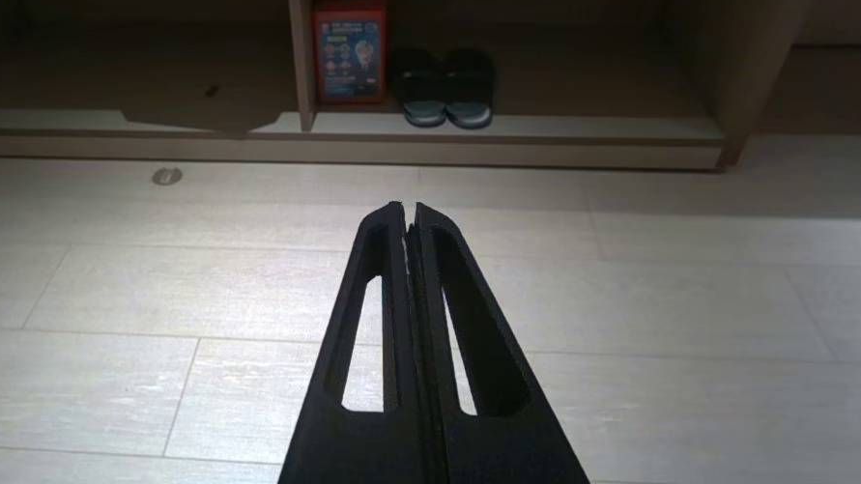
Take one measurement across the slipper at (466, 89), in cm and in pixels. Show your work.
Actual span ≈ 9.5 cm
Edge pixels: (445, 89), (493, 89)
Span in pixels = 493 - 445 = 48 px
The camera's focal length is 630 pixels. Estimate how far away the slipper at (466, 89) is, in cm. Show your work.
Distance from the camera = focal length * actual span / span in pixels = 630 * 9.5 / 48 = 124.7 cm
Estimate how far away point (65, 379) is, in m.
0.90
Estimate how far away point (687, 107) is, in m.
1.24
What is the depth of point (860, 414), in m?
0.83
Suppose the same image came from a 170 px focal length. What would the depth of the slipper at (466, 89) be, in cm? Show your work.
Distance from the camera = focal length * actual span / span in pixels = 170 * 9.5 / 48 = 33.6 cm
